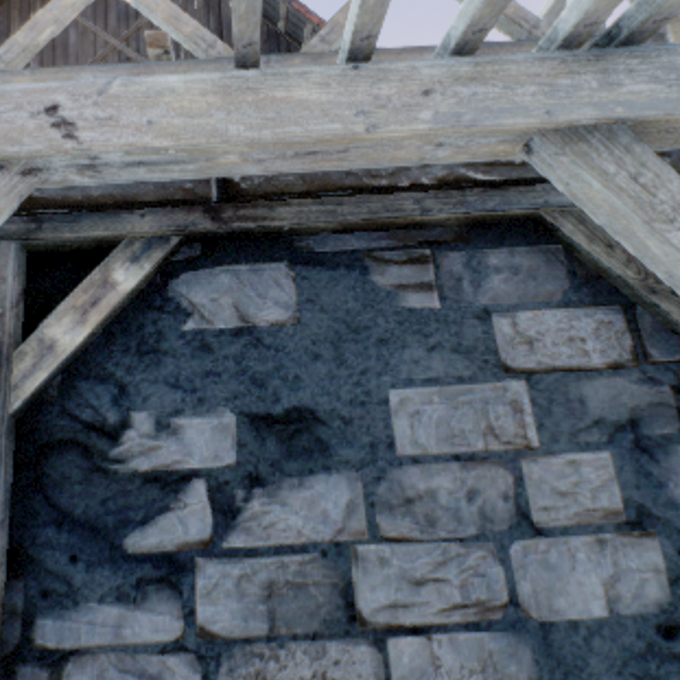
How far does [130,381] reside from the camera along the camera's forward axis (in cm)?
239

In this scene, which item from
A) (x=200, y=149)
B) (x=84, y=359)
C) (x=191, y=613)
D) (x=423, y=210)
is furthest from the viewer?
(x=423, y=210)

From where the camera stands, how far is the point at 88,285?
240cm

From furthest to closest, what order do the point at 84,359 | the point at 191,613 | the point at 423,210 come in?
the point at 423,210 → the point at 84,359 → the point at 191,613

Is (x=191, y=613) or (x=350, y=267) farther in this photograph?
(x=350, y=267)

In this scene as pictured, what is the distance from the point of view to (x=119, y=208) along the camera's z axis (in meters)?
2.43

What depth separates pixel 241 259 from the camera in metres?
2.56

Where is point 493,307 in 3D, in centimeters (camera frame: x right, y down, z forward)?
(53, -13, 262)

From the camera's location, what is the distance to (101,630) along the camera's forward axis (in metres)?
2.19

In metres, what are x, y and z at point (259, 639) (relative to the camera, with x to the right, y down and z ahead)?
(-0.26, 0.90, 2.24)

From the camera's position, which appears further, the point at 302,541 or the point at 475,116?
the point at 302,541

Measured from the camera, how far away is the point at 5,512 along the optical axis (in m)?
2.20

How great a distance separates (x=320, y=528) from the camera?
2.34 meters

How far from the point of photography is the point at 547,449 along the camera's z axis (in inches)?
98.3

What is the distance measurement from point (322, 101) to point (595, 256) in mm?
1348

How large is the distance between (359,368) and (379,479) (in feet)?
1.23

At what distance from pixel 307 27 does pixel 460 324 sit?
6.74 meters

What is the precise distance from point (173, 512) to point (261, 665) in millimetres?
515

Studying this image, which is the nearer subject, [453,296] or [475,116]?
[475,116]

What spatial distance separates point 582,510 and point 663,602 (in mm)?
331

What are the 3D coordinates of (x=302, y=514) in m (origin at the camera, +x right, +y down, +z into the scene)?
(-0.14, 0.55, 2.35)

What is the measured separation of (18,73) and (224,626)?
6.77ft

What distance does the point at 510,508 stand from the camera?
7.97 feet
